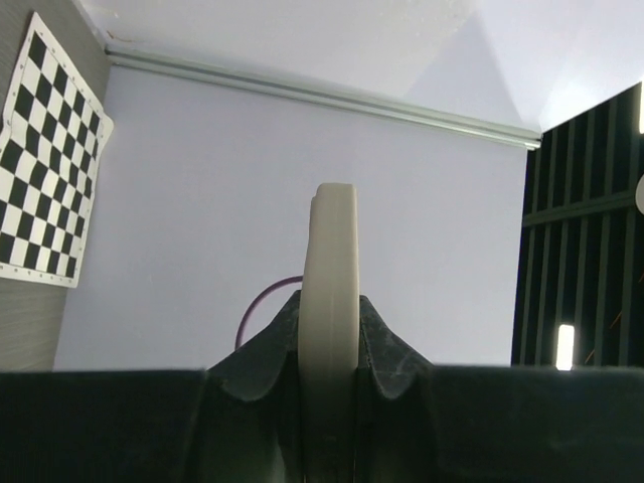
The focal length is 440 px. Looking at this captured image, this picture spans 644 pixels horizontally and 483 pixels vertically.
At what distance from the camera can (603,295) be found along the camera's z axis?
2.102m

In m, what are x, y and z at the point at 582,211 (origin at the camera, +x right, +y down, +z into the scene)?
(1.431, -0.163, 2.332)

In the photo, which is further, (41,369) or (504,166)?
(504,166)

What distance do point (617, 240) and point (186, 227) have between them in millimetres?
2158

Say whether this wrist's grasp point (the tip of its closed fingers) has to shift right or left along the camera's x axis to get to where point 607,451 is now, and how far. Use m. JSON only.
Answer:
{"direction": "right", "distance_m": 0.019}

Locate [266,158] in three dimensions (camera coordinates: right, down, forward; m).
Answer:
(-0.116, -0.174, 0.916)

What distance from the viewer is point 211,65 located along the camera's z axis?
0.880 metres

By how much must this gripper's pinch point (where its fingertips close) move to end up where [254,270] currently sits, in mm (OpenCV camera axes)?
(-139, 40, 744)

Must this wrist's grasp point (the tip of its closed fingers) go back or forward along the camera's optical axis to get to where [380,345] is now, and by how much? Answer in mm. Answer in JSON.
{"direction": "back", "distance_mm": 58}

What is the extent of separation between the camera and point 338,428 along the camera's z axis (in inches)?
3.56

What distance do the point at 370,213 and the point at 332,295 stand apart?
0.853 m

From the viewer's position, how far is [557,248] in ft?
8.413

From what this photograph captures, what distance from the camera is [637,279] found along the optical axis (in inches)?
76.81

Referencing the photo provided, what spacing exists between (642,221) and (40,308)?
234.9 centimetres

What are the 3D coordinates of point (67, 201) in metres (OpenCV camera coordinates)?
(-0.425, -0.067, 0.736)

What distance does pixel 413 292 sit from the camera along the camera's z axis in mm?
945

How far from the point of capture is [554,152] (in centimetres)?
267.1

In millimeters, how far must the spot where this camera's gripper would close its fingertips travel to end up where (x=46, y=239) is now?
683

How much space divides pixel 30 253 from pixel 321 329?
2.267 feet

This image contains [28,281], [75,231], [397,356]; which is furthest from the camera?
[75,231]

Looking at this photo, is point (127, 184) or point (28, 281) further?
point (127, 184)

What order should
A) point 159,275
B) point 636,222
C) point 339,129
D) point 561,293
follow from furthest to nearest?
point 561,293
point 636,222
point 339,129
point 159,275

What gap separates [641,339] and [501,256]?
146.3 centimetres

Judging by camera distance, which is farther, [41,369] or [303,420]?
[41,369]

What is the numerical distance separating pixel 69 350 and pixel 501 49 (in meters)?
0.936

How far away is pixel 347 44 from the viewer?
74.6 centimetres

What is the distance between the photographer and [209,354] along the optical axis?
2.838 feet
